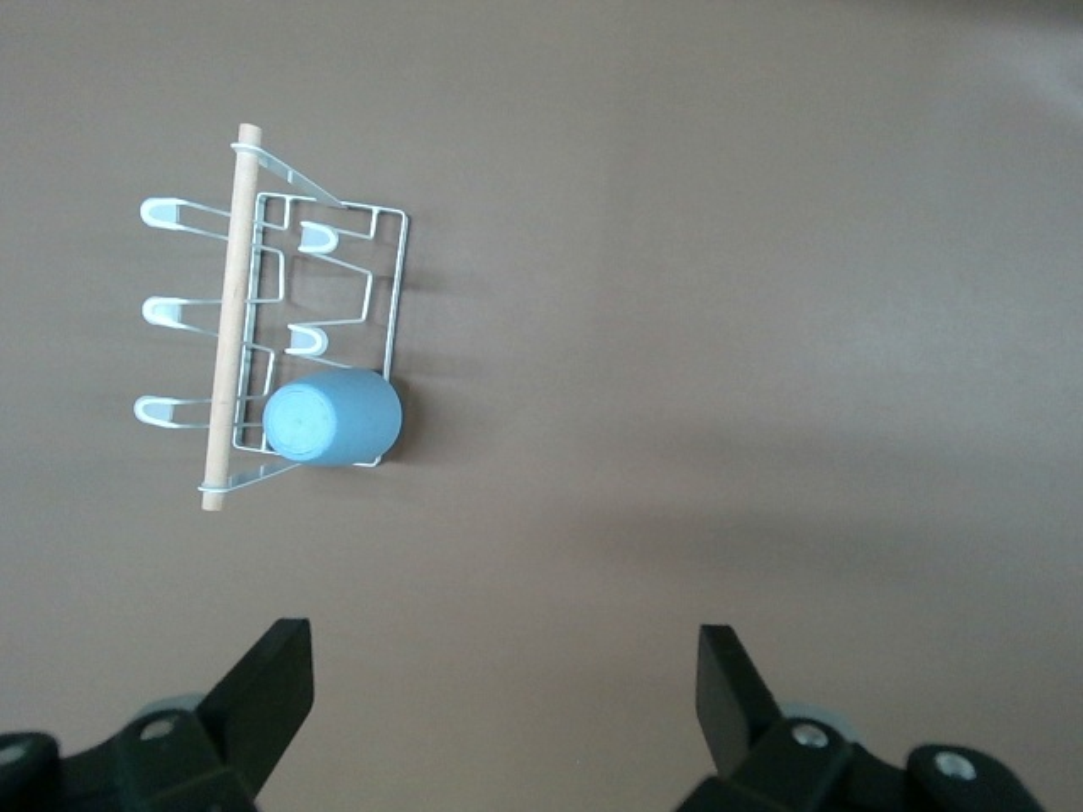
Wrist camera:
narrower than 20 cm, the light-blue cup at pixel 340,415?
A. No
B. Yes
B
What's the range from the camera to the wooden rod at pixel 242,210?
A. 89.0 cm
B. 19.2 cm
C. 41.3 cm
C
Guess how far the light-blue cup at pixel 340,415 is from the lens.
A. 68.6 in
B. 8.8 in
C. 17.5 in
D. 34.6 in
C
